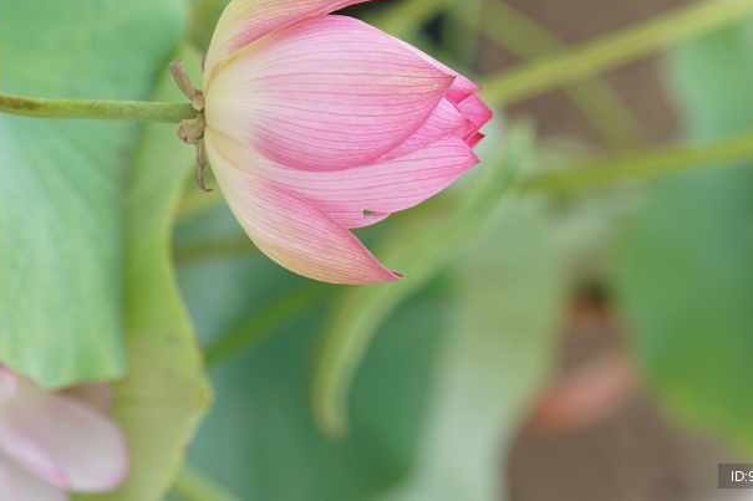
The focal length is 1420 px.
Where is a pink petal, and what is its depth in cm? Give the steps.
Pixel: (369, 182)
Edge pixels: (215, 167), (476, 162)
Span in pixels = √((476 - 215)² + (167 - 162)²) = 261 px
Real span ≈ 7.2 cm
Depth = focal length · real span / span in pixels = 1420 · 7.2 / 261 = 39.2 cm
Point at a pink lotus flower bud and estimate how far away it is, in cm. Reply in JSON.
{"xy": [327, 124], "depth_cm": 39.2}
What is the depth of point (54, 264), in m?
0.526
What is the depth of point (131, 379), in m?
0.547
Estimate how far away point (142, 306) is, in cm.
54.5
